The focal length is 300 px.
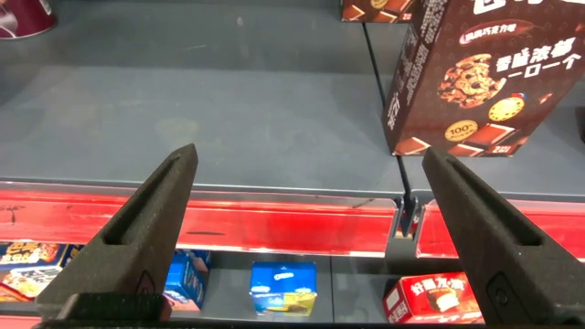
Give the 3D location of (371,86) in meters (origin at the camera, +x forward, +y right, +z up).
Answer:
(0.277, 0.076, 0.072)

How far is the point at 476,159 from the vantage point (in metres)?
0.217

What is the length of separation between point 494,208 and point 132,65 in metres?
0.323

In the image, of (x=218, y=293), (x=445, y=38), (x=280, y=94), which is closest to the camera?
(x=445, y=38)

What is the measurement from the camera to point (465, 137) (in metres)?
0.202

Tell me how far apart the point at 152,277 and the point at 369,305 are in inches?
21.38

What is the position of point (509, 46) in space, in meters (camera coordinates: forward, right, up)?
(0.151, 0.112, 0.060)

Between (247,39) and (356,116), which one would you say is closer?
(356,116)

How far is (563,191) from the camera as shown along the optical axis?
0.199 m

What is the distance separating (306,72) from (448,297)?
388 mm

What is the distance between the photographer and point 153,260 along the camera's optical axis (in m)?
0.083

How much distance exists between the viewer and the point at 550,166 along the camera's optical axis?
21.2 centimetres

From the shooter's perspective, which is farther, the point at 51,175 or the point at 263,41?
the point at 263,41

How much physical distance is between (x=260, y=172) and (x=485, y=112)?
0.150 meters

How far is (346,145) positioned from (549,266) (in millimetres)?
164

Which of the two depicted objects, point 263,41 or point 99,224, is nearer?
point 99,224

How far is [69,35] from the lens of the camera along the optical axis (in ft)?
1.099

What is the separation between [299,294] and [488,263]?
396 mm

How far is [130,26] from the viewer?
0.349m

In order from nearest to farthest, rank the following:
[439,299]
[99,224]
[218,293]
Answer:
[99,224] → [439,299] → [218,293]

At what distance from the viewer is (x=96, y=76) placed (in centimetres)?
28.7

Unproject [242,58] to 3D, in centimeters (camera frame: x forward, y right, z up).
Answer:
(30.7, -4.8, 10.8)

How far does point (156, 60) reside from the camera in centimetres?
30.3
